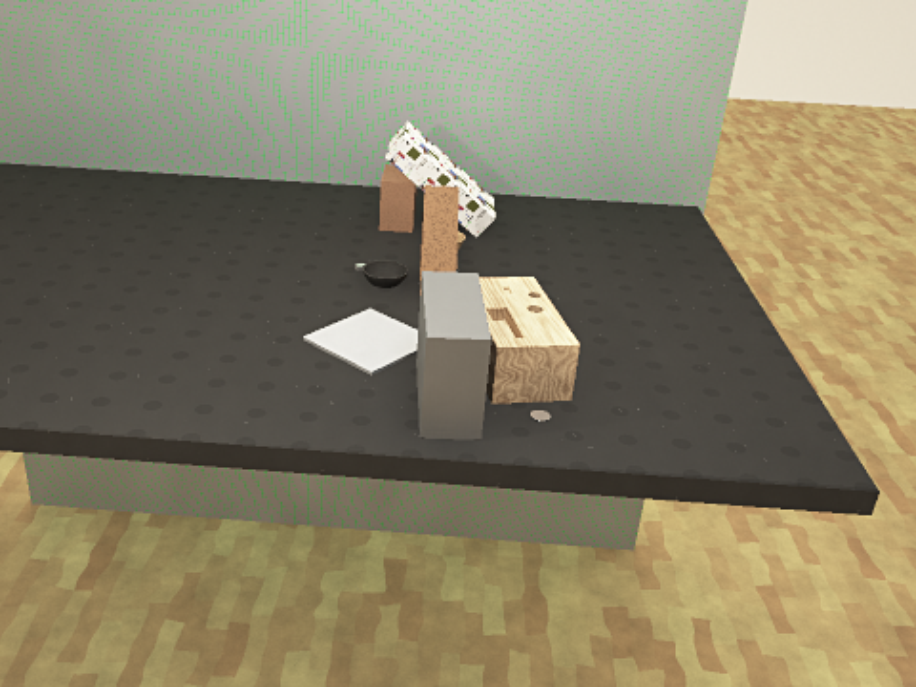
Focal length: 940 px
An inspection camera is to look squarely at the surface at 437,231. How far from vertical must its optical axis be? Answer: 49 deg
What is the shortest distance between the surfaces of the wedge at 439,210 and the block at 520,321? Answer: 6.8 cm
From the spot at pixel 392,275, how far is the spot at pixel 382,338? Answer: 17.2 cm
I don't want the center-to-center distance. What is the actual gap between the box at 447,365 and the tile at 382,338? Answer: 1.4 cm
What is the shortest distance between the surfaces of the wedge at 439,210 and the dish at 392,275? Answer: 1.5 cm
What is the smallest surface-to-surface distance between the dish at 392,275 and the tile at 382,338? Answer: 6.1 cm
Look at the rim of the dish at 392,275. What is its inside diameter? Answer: 5.3 cm
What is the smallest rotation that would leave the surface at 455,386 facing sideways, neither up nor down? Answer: 0 deg
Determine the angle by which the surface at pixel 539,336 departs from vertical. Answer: 88 deg
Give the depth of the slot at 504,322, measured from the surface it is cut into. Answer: 1.4 cm
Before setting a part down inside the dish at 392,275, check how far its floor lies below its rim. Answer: 1.3 cm
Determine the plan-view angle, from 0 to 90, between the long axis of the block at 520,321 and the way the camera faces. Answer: 14 deg
